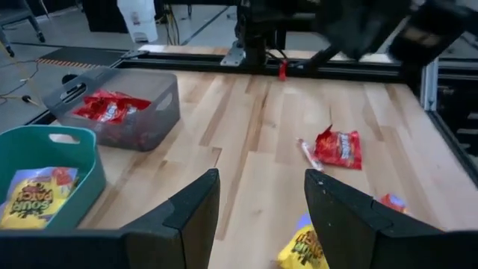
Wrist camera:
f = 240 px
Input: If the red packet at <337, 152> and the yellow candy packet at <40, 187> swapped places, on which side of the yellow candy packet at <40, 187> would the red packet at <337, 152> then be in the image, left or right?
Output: left
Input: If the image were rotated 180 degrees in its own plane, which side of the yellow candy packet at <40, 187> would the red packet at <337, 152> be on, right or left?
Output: left
